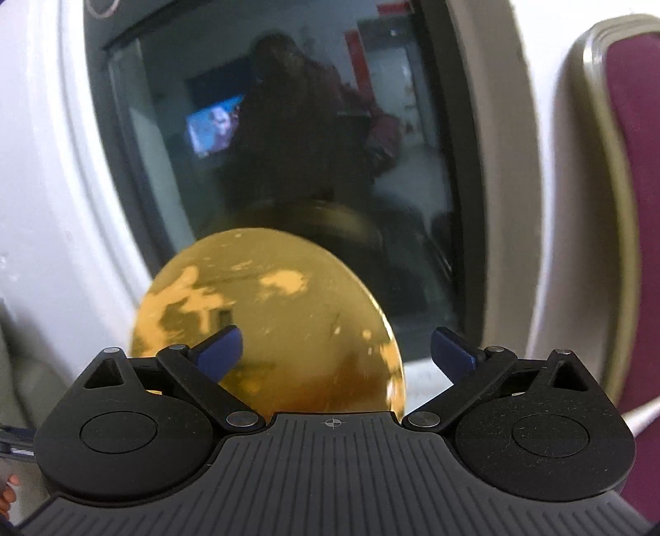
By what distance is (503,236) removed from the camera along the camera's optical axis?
33.7 cm

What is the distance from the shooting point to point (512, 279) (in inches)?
13.16

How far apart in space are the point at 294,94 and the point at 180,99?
6.16 inches

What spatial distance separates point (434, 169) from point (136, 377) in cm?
37.5

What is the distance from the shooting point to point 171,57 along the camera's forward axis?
29.2cm

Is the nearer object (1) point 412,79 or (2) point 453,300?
(1) point 412,79

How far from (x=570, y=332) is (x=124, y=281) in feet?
1.949

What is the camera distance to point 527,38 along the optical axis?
0.167 m

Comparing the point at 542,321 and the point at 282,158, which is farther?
the point at 282,158

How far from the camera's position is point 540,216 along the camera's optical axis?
249mm

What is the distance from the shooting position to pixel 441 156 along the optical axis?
35.0 cm

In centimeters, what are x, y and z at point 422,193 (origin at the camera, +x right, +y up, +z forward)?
(10.8, 9.5, 37.8)

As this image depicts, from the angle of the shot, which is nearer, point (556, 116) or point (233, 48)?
point (556, 116)

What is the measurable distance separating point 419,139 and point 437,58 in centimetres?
10.5

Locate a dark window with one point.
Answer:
(289, 144)

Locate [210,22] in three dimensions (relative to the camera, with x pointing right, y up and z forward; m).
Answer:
(-0.160, 0.309, 0.270)

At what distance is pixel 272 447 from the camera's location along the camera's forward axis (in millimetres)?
50

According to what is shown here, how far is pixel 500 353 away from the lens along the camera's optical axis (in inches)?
3.32
